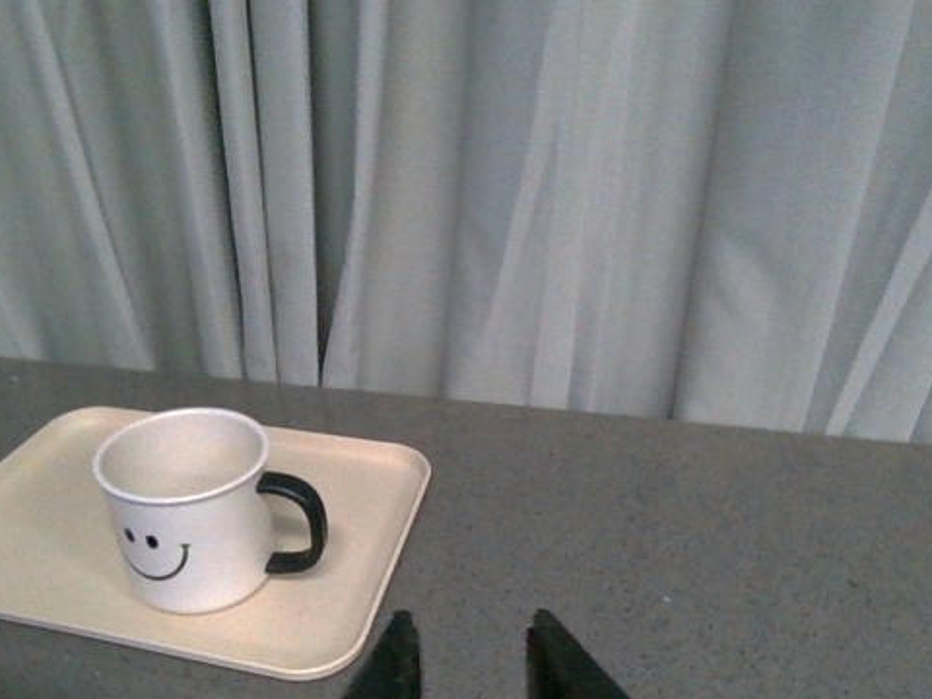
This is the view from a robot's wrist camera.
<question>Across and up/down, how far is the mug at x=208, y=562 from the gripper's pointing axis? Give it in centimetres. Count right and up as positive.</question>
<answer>(-11.8, -18.7)</answer>
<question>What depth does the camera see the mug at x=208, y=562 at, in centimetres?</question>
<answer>41.7</answer>
